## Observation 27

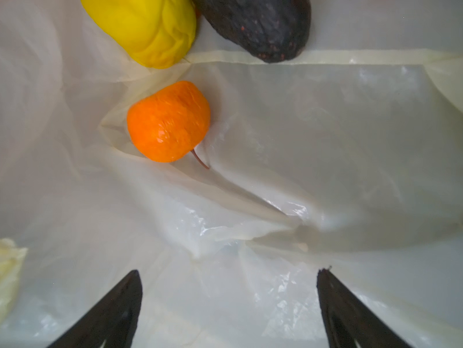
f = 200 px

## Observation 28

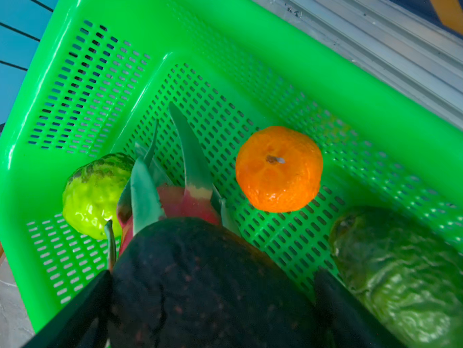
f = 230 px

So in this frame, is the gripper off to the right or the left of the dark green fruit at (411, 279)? Left.
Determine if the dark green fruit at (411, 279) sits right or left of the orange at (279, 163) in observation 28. Right.
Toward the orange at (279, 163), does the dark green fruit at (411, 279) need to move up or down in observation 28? Up.
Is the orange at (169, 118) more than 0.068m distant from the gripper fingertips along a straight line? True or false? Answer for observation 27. True.
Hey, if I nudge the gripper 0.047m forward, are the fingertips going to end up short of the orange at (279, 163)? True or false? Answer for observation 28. True.
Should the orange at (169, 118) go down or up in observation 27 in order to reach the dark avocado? Up.
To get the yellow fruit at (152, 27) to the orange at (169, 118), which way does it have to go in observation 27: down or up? Down.
